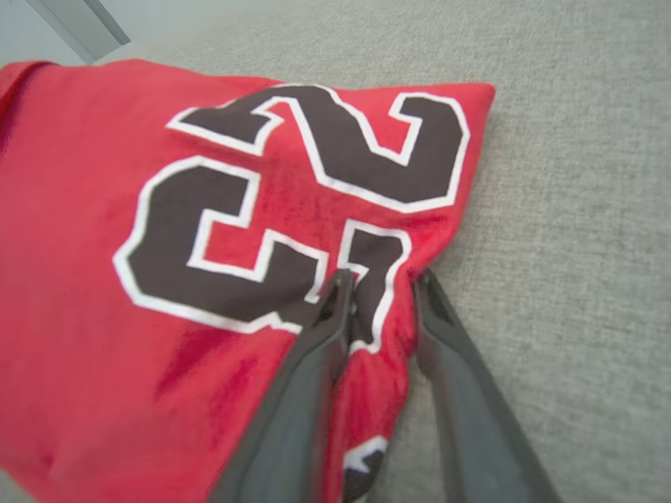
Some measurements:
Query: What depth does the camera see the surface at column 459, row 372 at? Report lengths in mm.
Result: 64 millimeters or so.
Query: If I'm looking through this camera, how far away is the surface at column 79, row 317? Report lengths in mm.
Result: Roughly 94 millimeters.
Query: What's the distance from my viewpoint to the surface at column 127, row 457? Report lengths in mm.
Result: It's about 83 millimeters away.
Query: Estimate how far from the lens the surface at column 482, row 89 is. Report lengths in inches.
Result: Approximately 4.0 inches.
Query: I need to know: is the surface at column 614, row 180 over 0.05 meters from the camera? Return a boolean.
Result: True
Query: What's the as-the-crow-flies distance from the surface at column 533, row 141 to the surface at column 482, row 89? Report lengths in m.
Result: About 0.023 meters.
